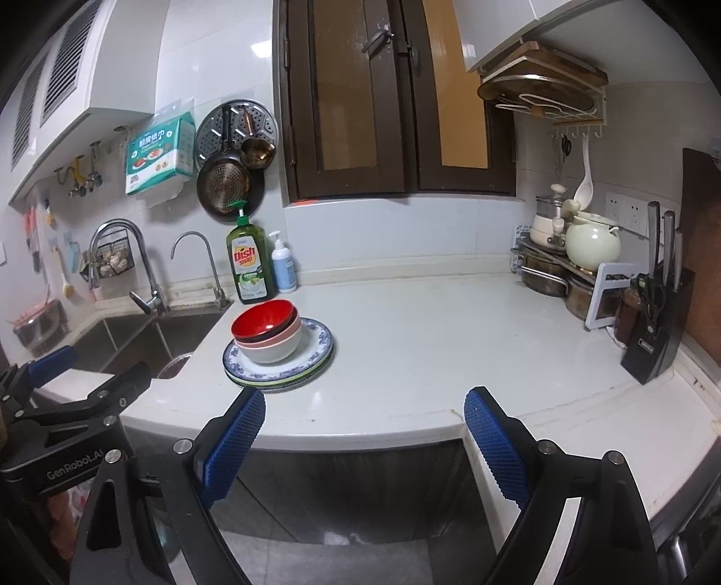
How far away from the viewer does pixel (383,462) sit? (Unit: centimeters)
35.3

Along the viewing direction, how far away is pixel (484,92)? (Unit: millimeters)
454

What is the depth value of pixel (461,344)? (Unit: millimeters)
472

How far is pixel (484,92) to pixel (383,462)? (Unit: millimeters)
776

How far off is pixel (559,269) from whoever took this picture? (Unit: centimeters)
57.3

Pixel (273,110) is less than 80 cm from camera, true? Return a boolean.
True

